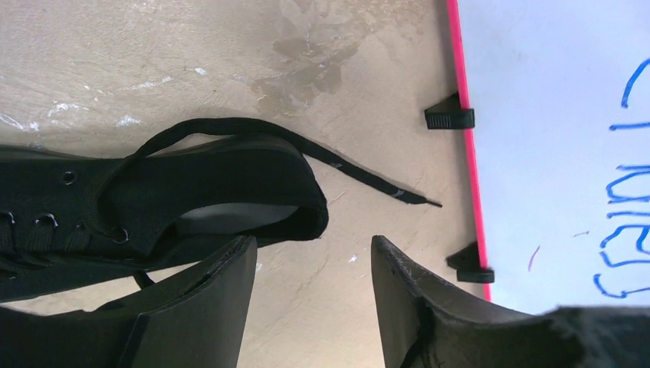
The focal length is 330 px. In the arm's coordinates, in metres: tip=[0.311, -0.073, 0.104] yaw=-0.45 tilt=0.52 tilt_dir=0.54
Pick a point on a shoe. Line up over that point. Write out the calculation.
Shoe: at (106, 218)
Going straight down, the gripper lands at: (291, 201)
Offset right in the picture ≈ -0.090 m
Offset up in the picture ≈ 0.005 m (measured parallel to the ground, though from here the point appears below the landing spot)
Picture right, in the arm's axes = (cos(yaw), sin(yaw)) = (cos(-0.45), sin(-0.45)) = (0.900, -0.435)
Picture up, in the arm's axes = (-sin(yaw), cos(yaw)) = (0.435, 0.900)
Move = offset right × picture right + offset up × picture up = -0.090 × (0.900, -0.435) + 0.005 × (0.435, 0.900) = (-0.079, 0.044) m
Target = tip + move = (0.311, -0.073) + (-0.079, 0.044) = (0.232, -0.029) m
Length of the move = √((-0.079)² + 0.044²) = 0.090 m
Lined up already (within 0.02 m)? 0.090 ≥ 0.02, so no
